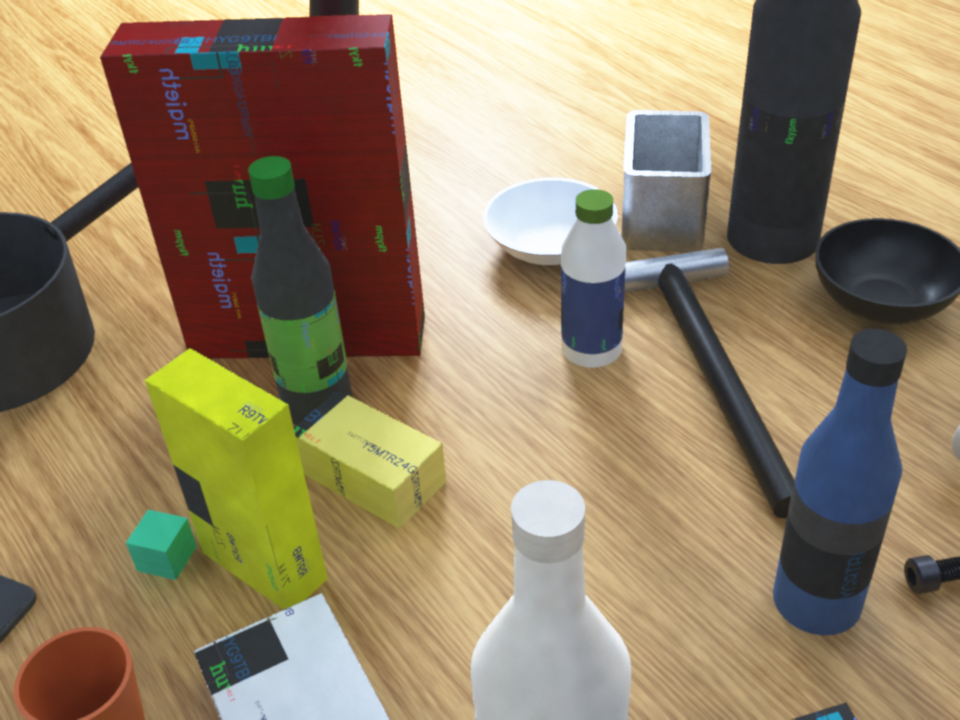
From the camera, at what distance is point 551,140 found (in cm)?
124.9

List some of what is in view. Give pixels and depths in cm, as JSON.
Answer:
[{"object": "cube", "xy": [161, 544], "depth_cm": 80.2}, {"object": "bowl", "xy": [535, 218], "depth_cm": 112.5}]

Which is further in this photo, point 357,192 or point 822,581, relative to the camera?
point 357,192

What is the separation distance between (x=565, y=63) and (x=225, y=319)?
0.620 metres

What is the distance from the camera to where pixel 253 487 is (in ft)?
2.308

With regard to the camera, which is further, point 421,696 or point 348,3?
point 348,3

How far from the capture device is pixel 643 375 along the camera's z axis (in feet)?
3.134

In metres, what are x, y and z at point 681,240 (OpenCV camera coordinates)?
(0.192, -0.114, 1.074)

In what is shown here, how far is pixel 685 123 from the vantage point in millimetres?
1114

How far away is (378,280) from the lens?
36.77 inches

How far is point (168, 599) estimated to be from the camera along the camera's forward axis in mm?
805

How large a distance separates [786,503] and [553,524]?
0.418m

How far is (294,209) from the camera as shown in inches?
32.02

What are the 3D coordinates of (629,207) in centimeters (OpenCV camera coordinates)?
(14.0, -14.3, 105.7)

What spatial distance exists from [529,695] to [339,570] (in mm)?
340

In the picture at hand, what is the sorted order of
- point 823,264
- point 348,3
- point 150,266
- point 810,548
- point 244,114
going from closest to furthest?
point 810,548
point 244,114
point 348,3
point 823,264
point 150,266

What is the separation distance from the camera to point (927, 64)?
133.4 cm

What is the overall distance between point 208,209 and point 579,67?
632 mm
